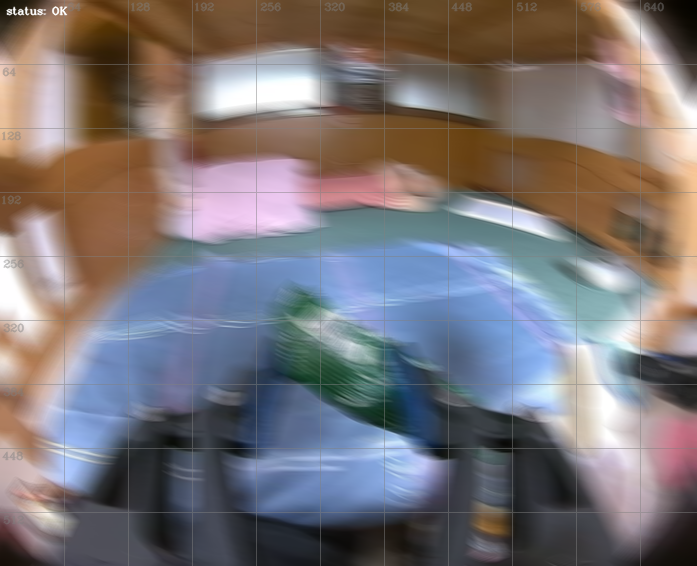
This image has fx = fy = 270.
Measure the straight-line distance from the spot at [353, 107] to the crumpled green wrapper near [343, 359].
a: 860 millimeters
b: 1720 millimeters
b
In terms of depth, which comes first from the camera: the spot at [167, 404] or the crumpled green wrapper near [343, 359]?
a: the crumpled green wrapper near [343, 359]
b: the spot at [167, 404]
a
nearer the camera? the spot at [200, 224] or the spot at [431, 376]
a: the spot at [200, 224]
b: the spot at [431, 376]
b
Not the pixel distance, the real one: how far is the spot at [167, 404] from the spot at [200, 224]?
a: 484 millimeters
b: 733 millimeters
b
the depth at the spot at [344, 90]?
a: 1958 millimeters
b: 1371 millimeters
b
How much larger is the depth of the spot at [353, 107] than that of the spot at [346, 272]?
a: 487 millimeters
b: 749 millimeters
b
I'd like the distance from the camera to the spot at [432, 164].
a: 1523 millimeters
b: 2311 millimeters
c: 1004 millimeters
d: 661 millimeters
a
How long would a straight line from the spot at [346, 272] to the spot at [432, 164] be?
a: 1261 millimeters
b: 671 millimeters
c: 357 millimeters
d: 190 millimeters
a
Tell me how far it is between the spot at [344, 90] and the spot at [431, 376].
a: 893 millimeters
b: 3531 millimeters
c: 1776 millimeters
c
